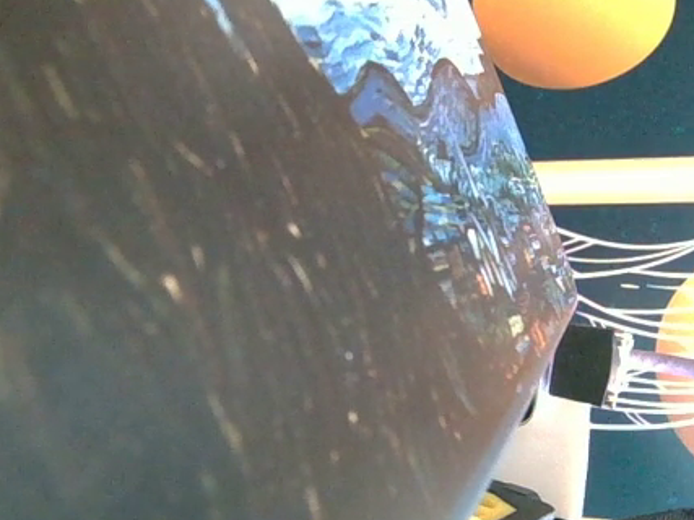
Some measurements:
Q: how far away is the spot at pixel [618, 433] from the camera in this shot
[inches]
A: It's roughly 25.2in from the lens.
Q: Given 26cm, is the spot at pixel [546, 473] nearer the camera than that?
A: yes
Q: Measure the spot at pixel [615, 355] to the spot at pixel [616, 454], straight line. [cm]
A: I get 50.5cm.
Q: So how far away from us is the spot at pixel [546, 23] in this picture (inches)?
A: Maybe 25.0in.
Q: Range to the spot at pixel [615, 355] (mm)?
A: Its depth is about 197mm.
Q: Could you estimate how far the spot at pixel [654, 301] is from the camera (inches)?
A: About 24.8in from the camera.
